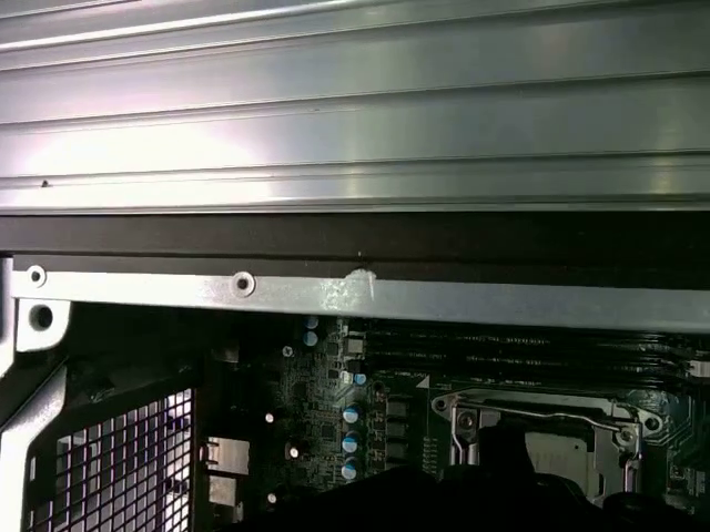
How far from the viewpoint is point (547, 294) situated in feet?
0.232

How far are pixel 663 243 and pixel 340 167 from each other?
20.4 centimetres

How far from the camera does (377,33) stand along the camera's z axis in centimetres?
24.8

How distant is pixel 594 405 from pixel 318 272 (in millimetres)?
179

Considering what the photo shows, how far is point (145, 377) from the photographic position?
0.516 ft

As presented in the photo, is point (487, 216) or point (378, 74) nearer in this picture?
point (487, 216)

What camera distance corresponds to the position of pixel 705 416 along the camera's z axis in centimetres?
19.1

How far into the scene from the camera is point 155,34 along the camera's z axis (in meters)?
0.286

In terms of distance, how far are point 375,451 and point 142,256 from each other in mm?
174

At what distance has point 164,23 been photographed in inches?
11.22

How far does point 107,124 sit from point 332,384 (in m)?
0.231

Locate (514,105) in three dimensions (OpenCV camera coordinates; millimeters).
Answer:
(84, -88, 228)

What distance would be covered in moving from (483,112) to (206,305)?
199 mm

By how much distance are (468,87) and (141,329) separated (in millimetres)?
199

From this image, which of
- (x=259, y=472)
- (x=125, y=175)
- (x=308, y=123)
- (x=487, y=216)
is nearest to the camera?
(x=487, y=216)

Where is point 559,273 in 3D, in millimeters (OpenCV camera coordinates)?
(33, 0, 70)

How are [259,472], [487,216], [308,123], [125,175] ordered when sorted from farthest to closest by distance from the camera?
[125,175], [308,123], [259,472], [487,216]

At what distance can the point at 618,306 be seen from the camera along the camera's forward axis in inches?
2.69

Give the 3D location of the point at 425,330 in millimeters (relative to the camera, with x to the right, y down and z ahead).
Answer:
(36, 28, 219)

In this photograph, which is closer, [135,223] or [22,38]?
[135,223]

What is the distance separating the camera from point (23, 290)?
9.7 cm

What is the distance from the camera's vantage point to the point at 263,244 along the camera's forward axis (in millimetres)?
81

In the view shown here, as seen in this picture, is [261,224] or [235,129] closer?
[261,224]
